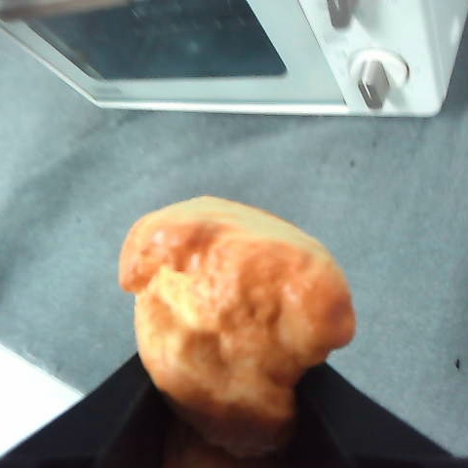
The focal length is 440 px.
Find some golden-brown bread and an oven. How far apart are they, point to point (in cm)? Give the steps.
Golden-brown bread: pixel (234, 316), depth ≈ 7.8 cm
Oven: pixel (196, 50), depth ≈ 33.7 cm
Offset across the image ≈ 15.6 cm
Depth offset = 33.7 - 7.8 = 25.9 cm
Distance = sqrt(offset across the image^2 + depth offset^2) = sqrt(15.6^2 + 25.9^2) = 30.2 cm
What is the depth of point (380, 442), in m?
0.07
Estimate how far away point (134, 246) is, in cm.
8.9
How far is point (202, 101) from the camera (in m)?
0.42
